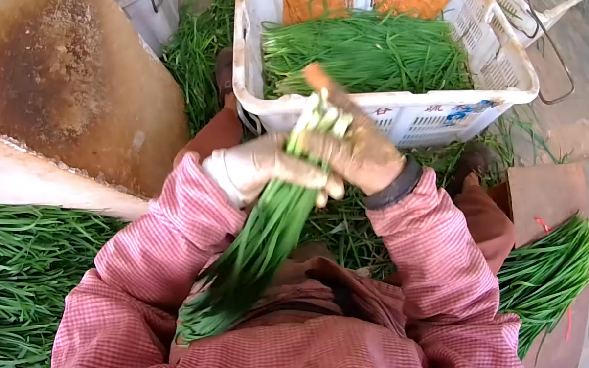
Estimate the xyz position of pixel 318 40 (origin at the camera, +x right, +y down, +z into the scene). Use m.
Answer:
(0.070, -0.395, 0.760)

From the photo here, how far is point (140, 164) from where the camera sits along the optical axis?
53.0 centimetres

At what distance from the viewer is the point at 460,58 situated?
731mm

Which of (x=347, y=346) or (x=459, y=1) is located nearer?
(x=347, y=346)

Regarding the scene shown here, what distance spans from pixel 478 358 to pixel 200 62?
969 millimetres

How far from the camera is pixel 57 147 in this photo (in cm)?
29.8

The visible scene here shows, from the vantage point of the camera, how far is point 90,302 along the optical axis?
213mm

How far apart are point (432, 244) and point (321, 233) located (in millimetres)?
572

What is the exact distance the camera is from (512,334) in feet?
0.724

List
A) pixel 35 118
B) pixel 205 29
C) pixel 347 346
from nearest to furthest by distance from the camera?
pixel 347 346 < pixel 35 118 < pixel 205 29

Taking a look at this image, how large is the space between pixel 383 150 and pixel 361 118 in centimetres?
3.5

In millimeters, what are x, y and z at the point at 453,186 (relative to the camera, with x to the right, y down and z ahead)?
(453, 11, 770)

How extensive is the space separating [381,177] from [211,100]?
2.512ft

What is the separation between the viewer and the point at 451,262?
253 millimetres

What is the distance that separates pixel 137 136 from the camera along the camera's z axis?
20.79 inches

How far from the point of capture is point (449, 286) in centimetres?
25.9

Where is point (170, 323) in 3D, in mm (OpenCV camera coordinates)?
(-132, 152, 279)

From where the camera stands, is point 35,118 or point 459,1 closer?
point 35,118

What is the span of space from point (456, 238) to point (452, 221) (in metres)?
0.019

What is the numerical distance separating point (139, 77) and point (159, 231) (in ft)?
1.384

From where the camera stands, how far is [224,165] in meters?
0.269

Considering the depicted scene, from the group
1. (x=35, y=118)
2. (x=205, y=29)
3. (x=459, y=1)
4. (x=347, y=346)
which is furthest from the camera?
(x=205, y=29)
